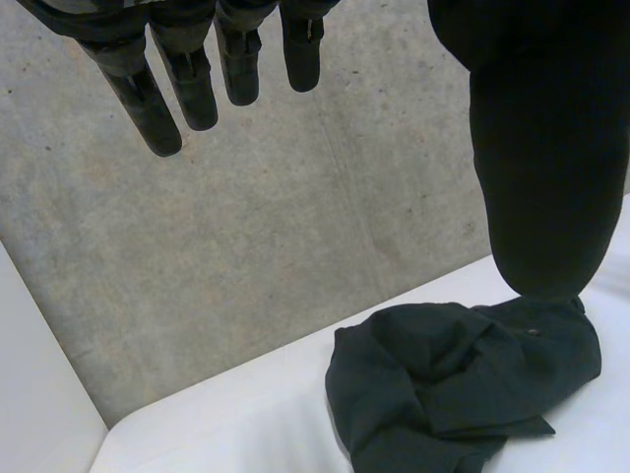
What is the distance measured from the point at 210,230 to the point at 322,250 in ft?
0.68

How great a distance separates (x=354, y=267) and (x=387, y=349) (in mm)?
282

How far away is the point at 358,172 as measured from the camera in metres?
0.72

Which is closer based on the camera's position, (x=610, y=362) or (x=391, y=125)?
(x=610, y=362)

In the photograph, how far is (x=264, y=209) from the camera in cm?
69.1

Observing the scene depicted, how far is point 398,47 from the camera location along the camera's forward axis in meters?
0.69

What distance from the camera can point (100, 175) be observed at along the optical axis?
623mm

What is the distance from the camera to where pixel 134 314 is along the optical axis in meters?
0.67

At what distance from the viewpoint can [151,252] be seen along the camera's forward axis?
661 mm

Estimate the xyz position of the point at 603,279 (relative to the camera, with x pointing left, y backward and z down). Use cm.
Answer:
(-42.9, -57.0, 5.9)

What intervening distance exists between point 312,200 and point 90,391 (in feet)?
1.70

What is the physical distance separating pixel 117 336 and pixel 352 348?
42.9 cm

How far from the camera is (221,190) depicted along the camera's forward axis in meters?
0.67

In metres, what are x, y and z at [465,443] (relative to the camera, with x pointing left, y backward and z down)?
(-0.146, -0.375, 0.200)

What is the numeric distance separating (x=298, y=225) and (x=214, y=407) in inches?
13.28

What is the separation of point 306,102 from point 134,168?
0.31 metres

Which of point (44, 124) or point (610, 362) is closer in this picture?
point (610, 362)

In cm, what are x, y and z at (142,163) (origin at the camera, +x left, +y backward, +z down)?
(28.6, -63.4, -12.6)

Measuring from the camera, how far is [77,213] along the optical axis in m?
0.62

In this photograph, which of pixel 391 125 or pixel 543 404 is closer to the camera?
pixel 543 404

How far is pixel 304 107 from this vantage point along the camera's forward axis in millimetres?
676
